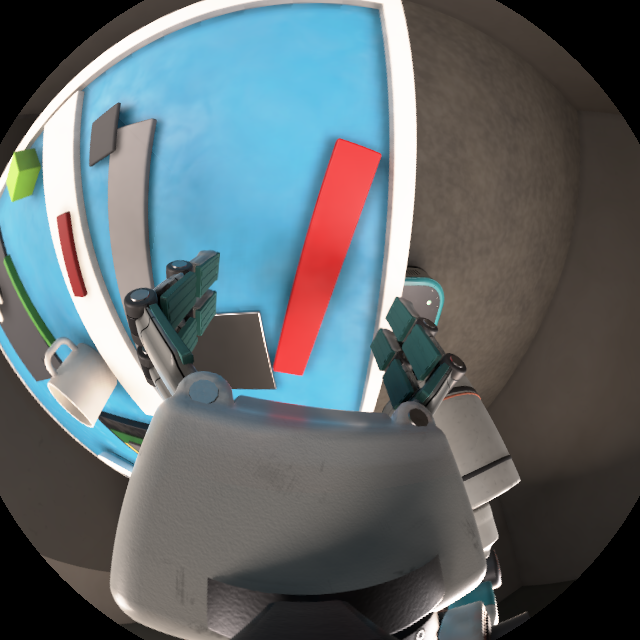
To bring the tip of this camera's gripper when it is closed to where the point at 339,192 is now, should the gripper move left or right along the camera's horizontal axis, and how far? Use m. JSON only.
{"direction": "right", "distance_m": 0.025}

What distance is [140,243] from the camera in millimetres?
139

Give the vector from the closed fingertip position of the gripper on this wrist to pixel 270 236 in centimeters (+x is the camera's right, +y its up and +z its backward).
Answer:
(-2.7, 5.3, -1.0)

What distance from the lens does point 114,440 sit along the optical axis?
433 mm

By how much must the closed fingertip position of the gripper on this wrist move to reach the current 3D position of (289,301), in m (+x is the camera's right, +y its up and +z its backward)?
(-0.014, 0.004, -0.033)

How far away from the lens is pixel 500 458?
27.3cm

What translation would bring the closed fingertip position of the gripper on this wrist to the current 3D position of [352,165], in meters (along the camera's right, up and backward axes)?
(0.033, 0.094, 0.025)

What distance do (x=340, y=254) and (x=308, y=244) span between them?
0.083 feet

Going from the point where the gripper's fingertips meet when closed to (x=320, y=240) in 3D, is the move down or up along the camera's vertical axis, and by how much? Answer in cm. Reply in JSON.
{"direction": "up", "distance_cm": 4.7}

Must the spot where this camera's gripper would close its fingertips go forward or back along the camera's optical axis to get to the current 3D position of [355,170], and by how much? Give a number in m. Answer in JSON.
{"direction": "back", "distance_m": 0.023}

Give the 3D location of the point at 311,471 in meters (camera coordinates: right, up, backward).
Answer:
(-0.002, -0.031, -0.038)

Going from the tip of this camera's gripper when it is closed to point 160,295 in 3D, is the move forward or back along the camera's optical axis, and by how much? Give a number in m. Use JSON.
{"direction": "back", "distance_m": 0.070}

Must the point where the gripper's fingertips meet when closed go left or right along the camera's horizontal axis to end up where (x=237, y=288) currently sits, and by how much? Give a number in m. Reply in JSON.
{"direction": "left", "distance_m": 0.061}

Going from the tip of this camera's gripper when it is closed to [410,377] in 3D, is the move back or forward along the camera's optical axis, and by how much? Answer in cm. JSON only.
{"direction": "back", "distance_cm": 2.6}

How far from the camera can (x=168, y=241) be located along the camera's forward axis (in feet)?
0.492

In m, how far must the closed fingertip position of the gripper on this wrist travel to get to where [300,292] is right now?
0.031

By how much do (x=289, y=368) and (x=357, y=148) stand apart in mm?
207

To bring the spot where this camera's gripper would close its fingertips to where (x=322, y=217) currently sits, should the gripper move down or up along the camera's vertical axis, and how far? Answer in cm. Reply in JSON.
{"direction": "up", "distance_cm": 6.1}

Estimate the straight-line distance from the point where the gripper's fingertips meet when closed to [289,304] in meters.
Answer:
0.037

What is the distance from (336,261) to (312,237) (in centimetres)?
2.6
